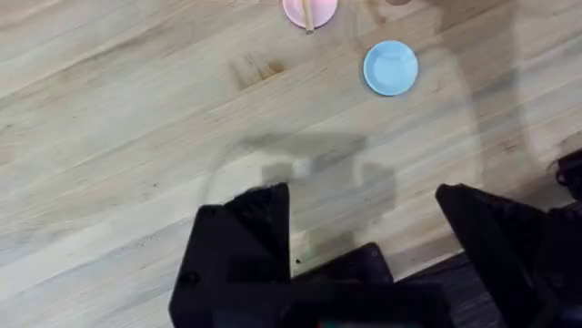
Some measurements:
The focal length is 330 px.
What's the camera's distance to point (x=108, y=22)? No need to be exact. ~49 centimetres.
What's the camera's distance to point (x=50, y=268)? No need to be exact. ~50 centimetres.
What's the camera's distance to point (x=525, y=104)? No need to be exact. ~49 centimetres.
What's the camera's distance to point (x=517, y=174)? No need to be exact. ~50 centimetres.
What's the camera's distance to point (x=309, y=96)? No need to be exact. ~49 centimetres.
